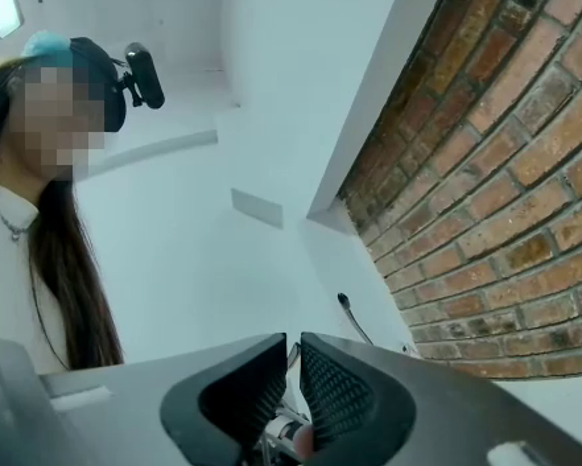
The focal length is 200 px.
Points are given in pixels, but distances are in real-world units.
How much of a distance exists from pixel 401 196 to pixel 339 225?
279mm

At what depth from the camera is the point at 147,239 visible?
689mm

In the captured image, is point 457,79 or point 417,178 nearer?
point 457,79

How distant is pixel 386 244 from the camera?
576 mm

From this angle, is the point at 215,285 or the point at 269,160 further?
the point at 269,160

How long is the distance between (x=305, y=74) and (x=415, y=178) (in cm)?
38.2

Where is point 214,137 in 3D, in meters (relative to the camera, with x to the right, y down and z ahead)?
(-0.416, -0.514, 0.989)

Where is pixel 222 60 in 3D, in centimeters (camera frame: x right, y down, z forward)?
(-58.1, -143.5, 131.5)

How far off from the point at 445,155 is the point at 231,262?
2.311 feet

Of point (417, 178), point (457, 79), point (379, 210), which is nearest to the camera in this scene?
point (457, 79)

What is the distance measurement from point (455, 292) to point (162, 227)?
3.202ft

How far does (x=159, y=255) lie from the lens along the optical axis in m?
0.672

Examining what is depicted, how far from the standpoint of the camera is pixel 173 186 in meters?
0.815

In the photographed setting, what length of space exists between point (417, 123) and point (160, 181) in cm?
98.9

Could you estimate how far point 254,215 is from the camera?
80.9cm

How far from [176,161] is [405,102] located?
3.179 feet

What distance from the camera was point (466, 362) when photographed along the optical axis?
0.344 metres

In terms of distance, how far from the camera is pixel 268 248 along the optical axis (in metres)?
0.744

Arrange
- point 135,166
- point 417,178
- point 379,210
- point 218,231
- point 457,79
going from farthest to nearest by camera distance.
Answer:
point 135,166
point 218,231
point 379,210
point 417,178
point 457,79

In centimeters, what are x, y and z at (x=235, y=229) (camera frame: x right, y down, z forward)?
(-21.7, -1.6, 76.6)

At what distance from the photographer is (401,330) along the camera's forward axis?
55.4 centimetres

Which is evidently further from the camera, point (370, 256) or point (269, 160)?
point (269, 160)

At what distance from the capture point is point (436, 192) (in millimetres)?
374
